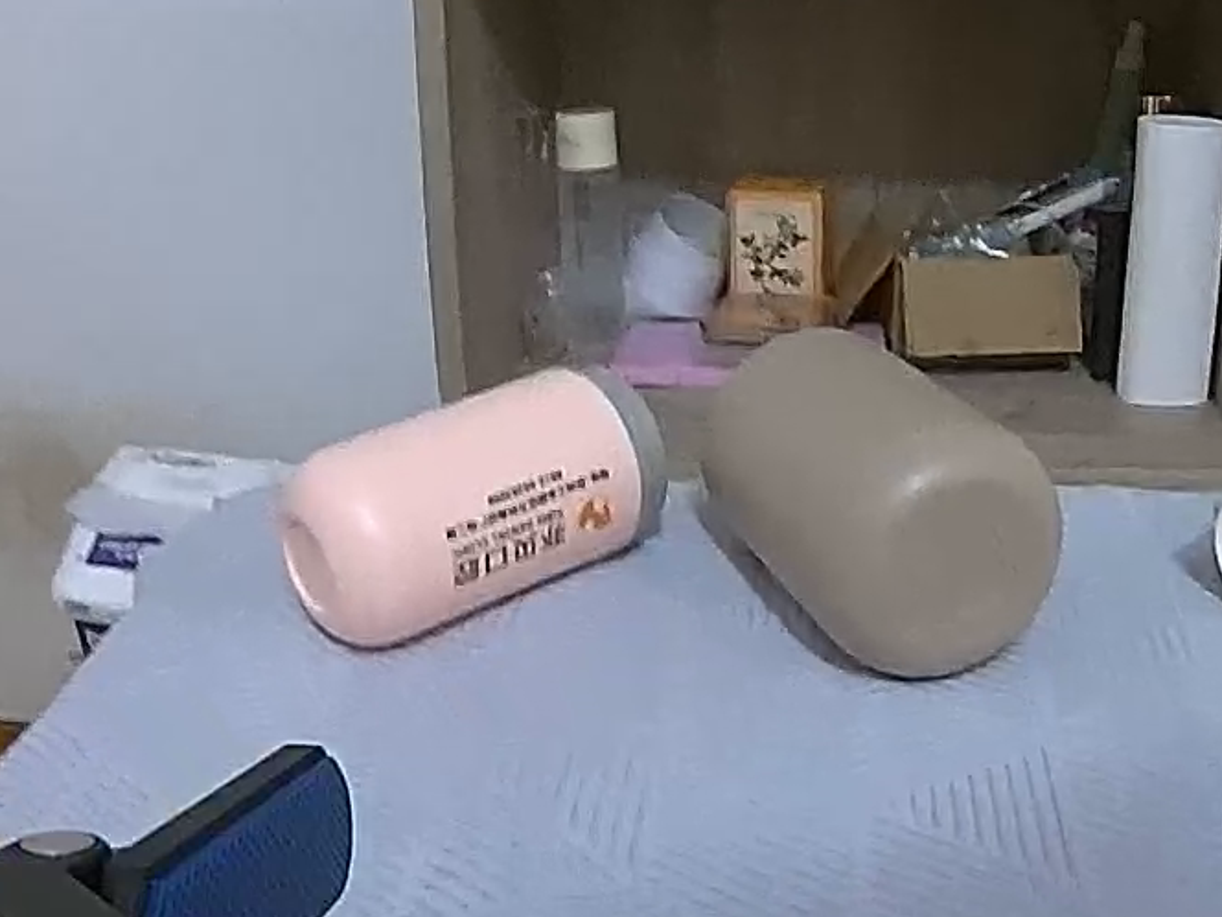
### To bring the taupe cup at (889, 529) to the pink cup at (466, 533), is the motion to the right or to the left in the image?
1) left
2) right
1

### In the wrist camera image, does the pink cup at (466, 533) need to be moved right or left to be at the pale cloth at (760, 833)?
1) left
2) right
2

### Would you say the pink cup at (466, 533) is wider than 0.11 metres?
1) No
2) Yes
1

### Picture-wise, does getting the pink cup at (466, 533) to the pale cloth at (760, 833) require moving it down or up?
1) up
2) down
2

